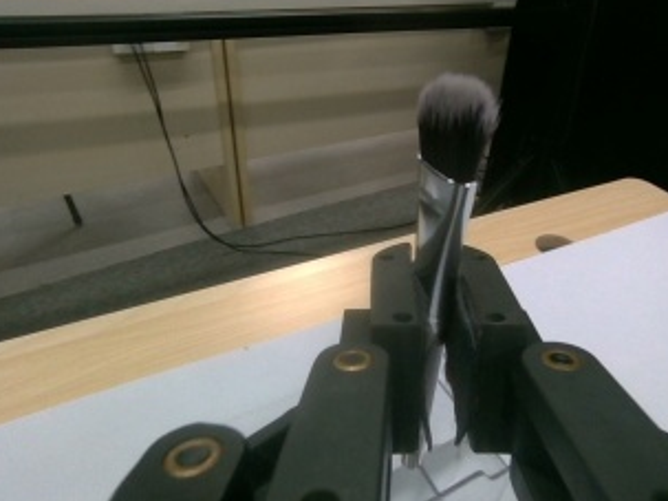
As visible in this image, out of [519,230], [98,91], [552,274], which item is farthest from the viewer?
[98,91]

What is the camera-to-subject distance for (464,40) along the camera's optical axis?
164.0 cm

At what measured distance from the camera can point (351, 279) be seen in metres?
0.46

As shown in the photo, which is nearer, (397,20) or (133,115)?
(397,20)

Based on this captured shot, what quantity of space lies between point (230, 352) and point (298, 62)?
123.2cm

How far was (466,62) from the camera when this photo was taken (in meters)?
1.70

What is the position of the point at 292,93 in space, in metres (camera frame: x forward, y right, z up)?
(1.466, -0.122, 0.472)

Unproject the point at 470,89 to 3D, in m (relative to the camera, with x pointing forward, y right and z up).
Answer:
(0.074, 0.022, 0.025)

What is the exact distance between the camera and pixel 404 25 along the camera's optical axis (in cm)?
105.3

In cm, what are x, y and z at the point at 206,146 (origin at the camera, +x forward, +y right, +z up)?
(142.9, -36.4, 29.9)

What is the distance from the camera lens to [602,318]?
0.39 metres

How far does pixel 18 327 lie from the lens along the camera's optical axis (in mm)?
1340

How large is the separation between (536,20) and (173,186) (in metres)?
1.37

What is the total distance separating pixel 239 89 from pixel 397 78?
0.55 meters

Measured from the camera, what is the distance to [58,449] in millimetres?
299

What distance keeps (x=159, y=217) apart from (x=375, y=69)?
2.921 ft

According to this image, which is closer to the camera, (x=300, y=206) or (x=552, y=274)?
(x=552, y=274)

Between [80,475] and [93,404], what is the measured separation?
0.157ft

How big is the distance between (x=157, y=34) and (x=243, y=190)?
2.411 ft

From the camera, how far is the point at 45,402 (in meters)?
0.35

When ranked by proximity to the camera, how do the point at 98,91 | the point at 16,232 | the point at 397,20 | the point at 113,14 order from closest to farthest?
1. the point at 113,14
2. the point at 397,20
3. the point at 98,91
4. the point at 16,232

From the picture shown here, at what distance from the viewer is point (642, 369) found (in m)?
0.35

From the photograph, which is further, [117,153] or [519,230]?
[117,153]
